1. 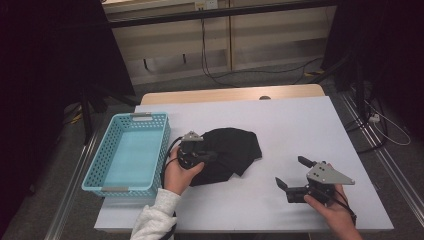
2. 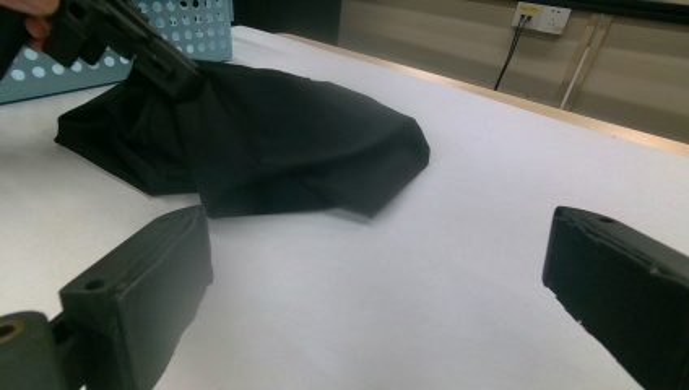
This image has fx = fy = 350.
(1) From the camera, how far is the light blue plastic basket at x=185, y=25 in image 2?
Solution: Around 40 cm.
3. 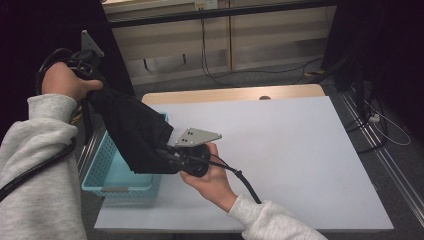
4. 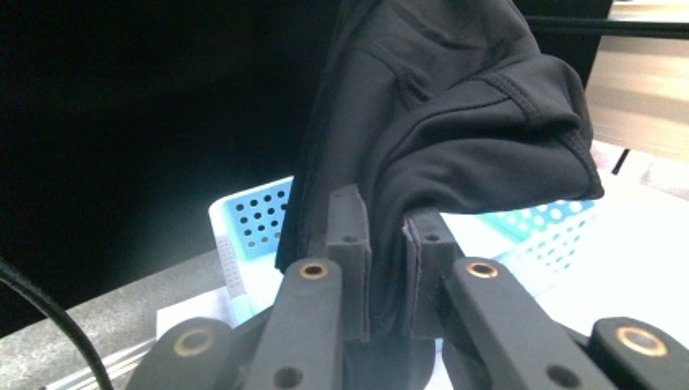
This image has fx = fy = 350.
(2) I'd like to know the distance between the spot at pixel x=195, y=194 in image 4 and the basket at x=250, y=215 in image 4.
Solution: Around 84 cm.
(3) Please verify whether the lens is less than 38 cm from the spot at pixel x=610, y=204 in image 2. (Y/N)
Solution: Y.
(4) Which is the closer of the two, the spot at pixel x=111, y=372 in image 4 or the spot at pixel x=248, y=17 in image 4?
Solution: The spot at pixel x=248, y=17 in image 4.
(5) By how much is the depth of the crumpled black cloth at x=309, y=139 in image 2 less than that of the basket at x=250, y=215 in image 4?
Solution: 13 cm.
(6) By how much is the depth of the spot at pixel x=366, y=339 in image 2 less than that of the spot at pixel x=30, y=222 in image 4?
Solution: 82 cm.
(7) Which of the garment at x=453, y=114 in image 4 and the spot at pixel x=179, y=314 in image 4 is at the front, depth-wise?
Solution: The garment at x=453, y=114 in image 4.
